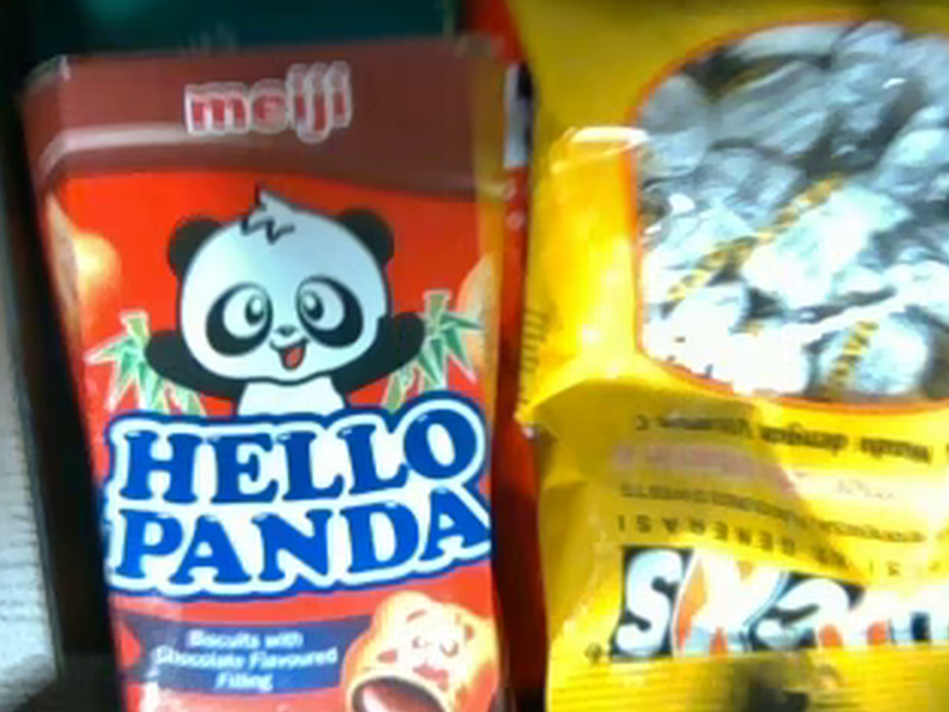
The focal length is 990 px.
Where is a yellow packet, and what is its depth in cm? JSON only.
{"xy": [774, 325], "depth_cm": 19.0}
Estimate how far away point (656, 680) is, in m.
0.183
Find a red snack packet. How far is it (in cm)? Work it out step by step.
Location: (262, 177)
Opposite edges: (99, 481), (487, 470)
Size in the image = sqrt((487 - 99)^2 + (481 - 470)^2) = 388 px
Real size ≈ 5.9 cm
Distance from the camera = focal length * real size / size in the image = 990 * 5.9 / 388 = 15.1 cm
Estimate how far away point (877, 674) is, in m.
0.200
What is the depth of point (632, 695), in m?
0.180
